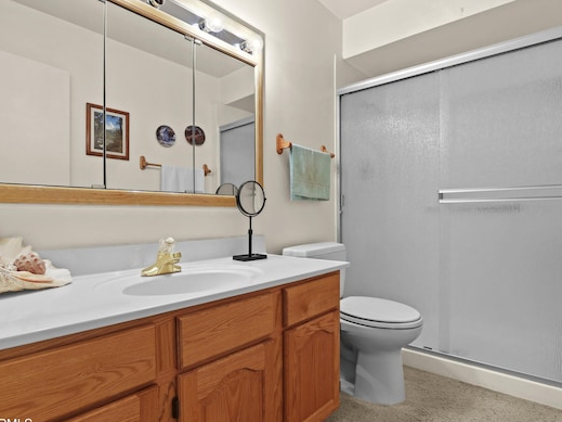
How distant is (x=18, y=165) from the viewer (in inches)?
45.7

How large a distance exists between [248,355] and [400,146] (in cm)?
176

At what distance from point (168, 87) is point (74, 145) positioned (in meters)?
0.50

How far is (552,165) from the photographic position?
1.69 m

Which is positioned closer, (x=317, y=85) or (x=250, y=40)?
(x=250, y=40)

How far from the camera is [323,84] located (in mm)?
2448

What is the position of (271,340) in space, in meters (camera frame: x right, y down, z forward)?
(-0.03, 0.46, 1.19)

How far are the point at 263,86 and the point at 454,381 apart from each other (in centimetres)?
212

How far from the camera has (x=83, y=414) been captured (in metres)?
0.76

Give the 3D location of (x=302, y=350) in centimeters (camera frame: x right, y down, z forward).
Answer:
(9, 55, 132)

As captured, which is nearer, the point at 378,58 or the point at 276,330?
the point at 276,330

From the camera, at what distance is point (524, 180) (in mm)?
1772

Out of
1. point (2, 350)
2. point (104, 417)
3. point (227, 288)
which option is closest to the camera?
point (2, 350)

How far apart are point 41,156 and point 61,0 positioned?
0.57 metres

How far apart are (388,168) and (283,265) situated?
1.25 meters

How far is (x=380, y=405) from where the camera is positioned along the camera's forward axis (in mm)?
1765

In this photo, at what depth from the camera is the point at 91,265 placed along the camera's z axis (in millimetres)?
1274

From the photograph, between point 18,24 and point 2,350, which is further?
point 18,24

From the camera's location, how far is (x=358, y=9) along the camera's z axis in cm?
250

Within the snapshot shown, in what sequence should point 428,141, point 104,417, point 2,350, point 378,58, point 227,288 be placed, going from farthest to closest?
point 378,58
point 428,141
point 227,288
point 104,417
point 2,350

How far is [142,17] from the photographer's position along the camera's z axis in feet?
4.83

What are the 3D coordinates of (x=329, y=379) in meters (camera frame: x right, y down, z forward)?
(0.22, 0.75, 1.47)

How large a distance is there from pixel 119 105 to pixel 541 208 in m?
2.12
